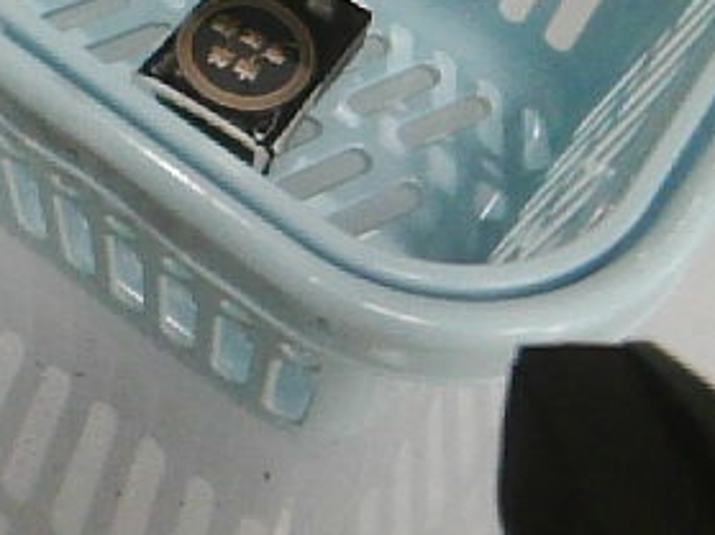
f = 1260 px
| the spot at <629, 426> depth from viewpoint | 104 mm |
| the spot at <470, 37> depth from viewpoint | 470 mm |
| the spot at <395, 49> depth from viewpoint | 470 mm |
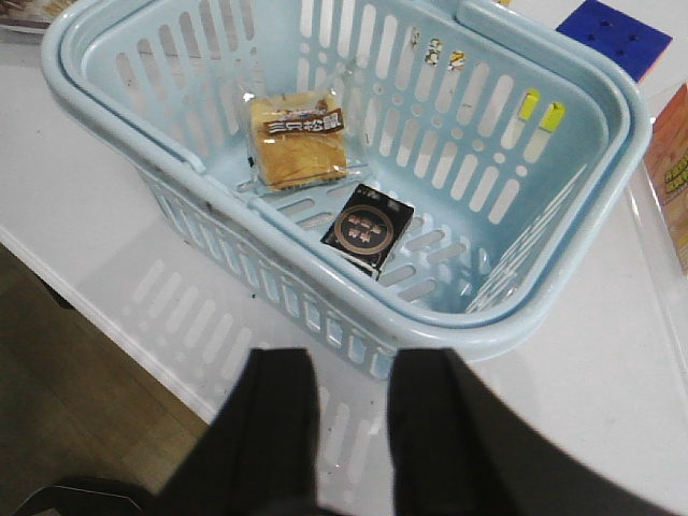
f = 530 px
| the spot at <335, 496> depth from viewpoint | 361 mm |
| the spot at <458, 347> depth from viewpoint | 224 mm |
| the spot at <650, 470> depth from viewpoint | 382 mm |
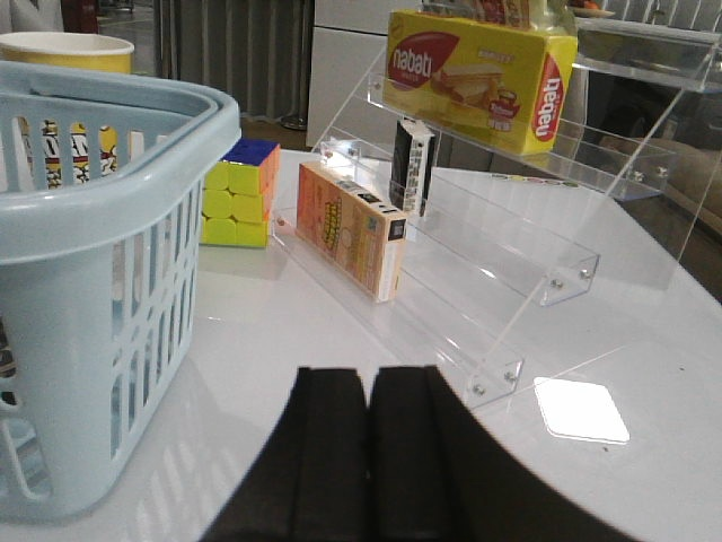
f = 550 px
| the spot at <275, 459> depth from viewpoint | 83 mm |
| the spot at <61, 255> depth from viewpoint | 186 mm |
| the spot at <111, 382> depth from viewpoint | 257 mm |
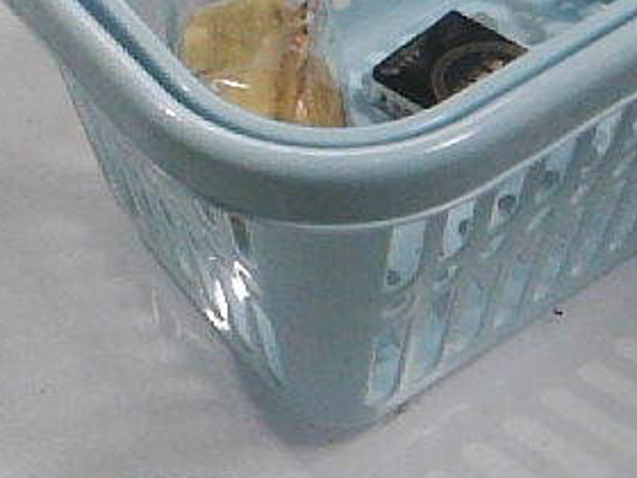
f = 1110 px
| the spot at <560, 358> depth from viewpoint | 428 mm |
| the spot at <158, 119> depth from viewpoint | 254 mm |
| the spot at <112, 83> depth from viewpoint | 265 mm |
